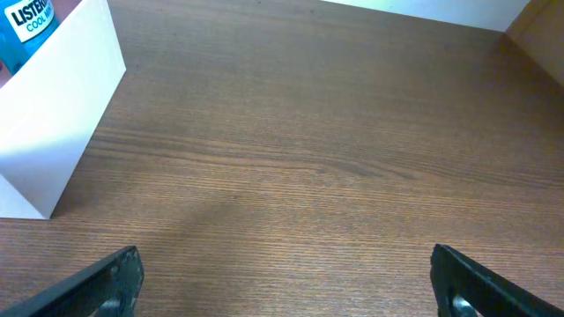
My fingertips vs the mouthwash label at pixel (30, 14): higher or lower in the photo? lower
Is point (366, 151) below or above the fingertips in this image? above
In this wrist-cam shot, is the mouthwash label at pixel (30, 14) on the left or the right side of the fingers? left
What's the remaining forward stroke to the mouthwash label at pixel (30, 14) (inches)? 6.4 inches
